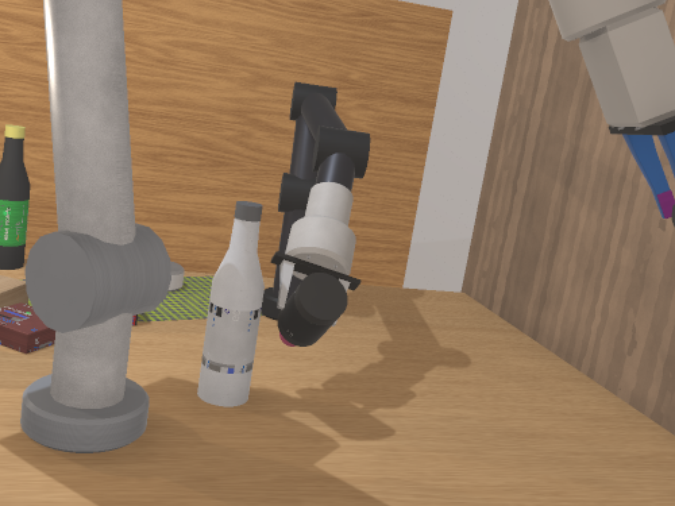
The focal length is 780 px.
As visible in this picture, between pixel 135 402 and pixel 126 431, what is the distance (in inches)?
1.37

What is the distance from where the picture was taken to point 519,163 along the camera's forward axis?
1.428 meters

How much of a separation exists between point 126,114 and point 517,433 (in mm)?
588

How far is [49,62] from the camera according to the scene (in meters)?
0.707

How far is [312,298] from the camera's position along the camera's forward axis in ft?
2.761

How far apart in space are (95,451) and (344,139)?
49.1cm

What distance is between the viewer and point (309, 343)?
89.6 cm

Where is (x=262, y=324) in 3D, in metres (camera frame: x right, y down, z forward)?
(-0.115, 0.109, 1.187)

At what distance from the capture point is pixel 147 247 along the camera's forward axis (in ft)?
2.476

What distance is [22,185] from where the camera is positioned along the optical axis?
1.220 metres

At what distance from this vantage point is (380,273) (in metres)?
1.896

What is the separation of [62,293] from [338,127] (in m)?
0.474

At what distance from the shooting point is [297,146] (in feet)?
3.940

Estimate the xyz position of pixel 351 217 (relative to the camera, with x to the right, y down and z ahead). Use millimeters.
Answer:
(33, -83, 1837)

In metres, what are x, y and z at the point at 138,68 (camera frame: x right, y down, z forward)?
(-0.420, -0.390, 1.607)

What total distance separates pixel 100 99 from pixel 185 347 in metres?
0.432

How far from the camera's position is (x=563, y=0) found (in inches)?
18.23
